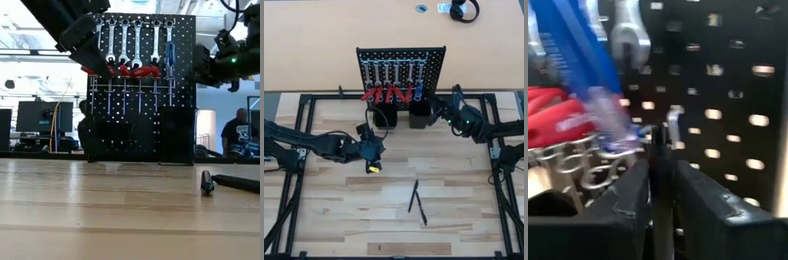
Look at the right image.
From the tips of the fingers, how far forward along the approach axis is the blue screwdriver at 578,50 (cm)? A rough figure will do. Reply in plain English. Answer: Depth-wise, along the approach, the blue screwdriver at 578,50 lies in front of the fingers by 3 cm.
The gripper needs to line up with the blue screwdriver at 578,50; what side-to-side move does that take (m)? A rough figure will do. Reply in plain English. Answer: In the left-right direction, the blue screwdriver at 578,50 is displaced from the claw by 0.04 m left.
